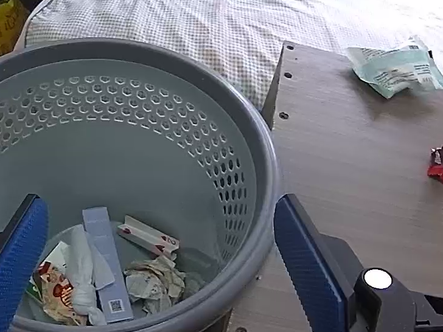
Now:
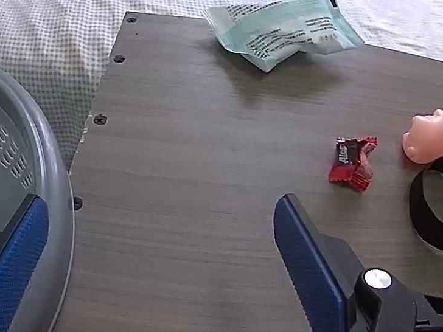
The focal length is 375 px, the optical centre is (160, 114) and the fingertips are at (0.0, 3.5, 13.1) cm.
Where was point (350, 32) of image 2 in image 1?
[439, 78]
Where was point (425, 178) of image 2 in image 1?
out of view
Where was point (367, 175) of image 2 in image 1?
out of view
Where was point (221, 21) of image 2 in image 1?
[356, 58]
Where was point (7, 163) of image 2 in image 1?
[187, 144]
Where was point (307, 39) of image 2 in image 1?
[415, 79]
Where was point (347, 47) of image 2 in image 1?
[438, 88]
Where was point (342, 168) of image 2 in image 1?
[436, 167]
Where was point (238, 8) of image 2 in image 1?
[369, 51]
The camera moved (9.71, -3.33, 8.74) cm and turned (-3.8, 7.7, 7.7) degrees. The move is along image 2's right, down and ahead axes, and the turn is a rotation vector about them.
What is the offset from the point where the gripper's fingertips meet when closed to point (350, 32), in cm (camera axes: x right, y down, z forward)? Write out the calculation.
In image 1: (439, 78)
Lens distortion: too large to triangulate
Depth: about 26.7 cm
Right of the camera: about 15.1 cm
Down from the camera: about -6.5 cm
Offset = (right, down, depth) - fingertips = (15.1, -6.5, 26.7) - (0.0, 3.5, 13.1) = (15.1, -10.0, 13.6) cm
Would closing now pinch that exact spot? no
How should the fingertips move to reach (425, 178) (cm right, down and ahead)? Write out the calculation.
In image 1: out of view, so can't triangulate
Depth: about 20.0 cm
Right of the camera: about 17.5 cm
Down from the camera: about 4.3 cm
Offset = (right, down, depth) - fingertips = (17.5, 4.3, 20.0) - (0.0, 3.5, 13.1) = (17.5, 0.8, 6.9) cm
Would closing now pinch that exact spot? no
